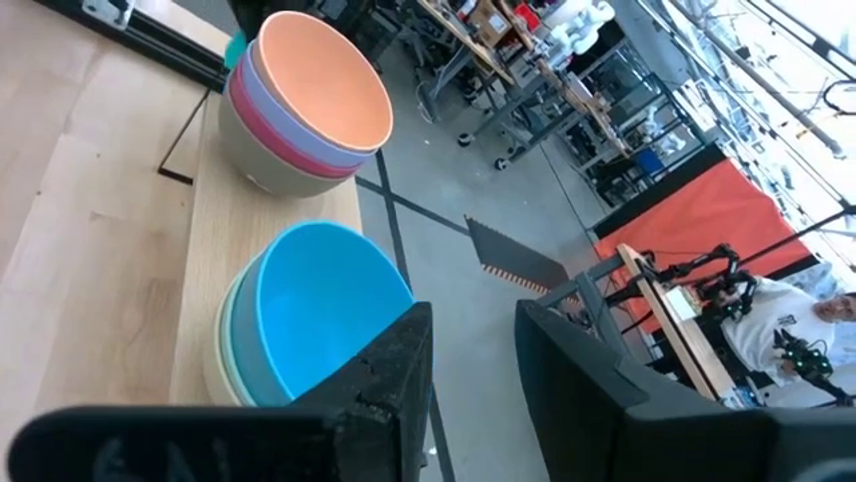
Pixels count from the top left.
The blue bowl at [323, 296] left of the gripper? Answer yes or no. yes
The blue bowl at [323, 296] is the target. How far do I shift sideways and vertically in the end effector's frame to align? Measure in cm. left: 9.3 cm; down: 10.0 cm
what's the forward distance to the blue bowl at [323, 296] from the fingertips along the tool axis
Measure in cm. 20.6 cm
